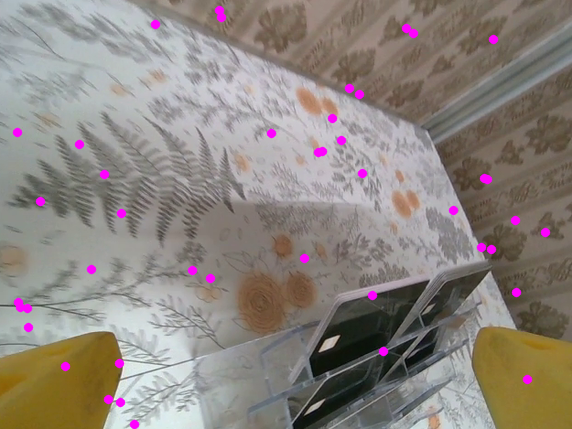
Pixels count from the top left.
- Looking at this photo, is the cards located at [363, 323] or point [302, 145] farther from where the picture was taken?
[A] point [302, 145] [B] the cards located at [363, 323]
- [A] point [302, 145]
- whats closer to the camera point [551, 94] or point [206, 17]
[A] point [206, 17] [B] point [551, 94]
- [A] point [206, 17]
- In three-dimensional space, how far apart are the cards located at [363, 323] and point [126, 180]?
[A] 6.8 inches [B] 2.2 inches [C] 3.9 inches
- [A] 6.8 inches
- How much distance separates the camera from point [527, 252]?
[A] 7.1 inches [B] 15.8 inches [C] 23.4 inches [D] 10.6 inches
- [C] 23.4 inches
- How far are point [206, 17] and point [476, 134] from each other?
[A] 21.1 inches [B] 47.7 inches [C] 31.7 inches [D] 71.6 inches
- [A] 21.1 inches
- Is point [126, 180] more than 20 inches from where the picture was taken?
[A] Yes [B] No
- [B] No
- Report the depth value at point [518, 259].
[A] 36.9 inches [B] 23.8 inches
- [B] 23.8 inches
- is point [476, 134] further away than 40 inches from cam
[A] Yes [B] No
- [B] No
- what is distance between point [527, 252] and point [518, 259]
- 0.8 inches.
